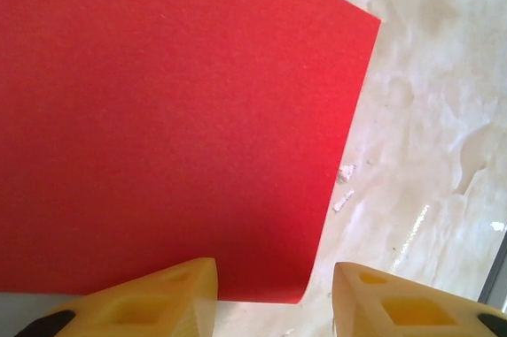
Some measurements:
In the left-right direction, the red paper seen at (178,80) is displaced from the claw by 2.4 centimeters left.
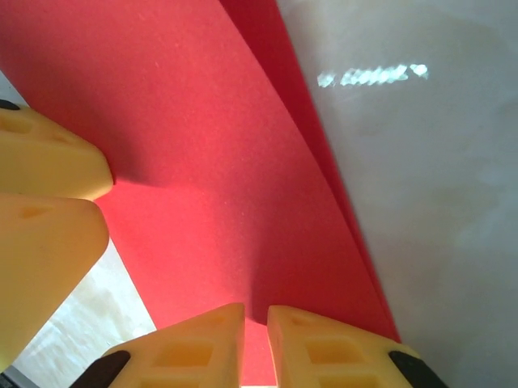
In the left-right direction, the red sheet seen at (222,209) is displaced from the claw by 1.0 centimeters left.
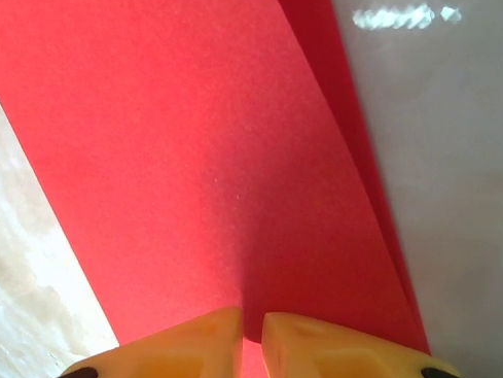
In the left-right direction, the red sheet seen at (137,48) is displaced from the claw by 2.4 centimeters left.
